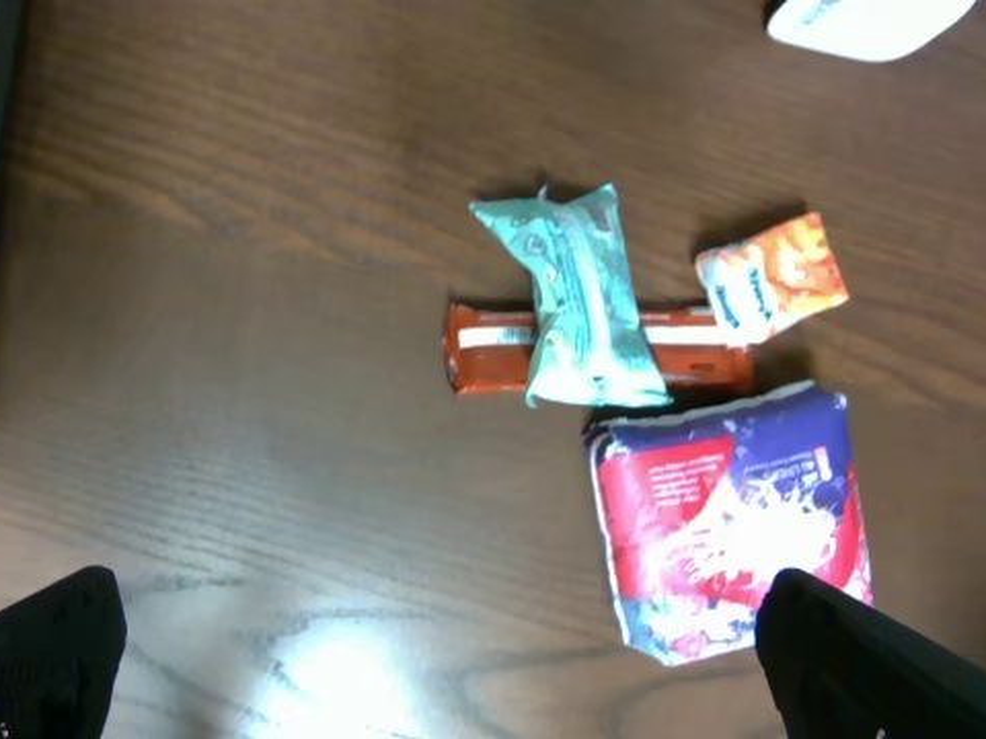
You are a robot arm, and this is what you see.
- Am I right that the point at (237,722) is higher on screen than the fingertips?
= no
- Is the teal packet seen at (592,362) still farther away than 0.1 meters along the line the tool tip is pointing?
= yes
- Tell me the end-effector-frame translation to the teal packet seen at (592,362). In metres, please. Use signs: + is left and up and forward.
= [-0.074, -0.064, 0.216]
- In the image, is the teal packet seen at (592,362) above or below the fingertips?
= above
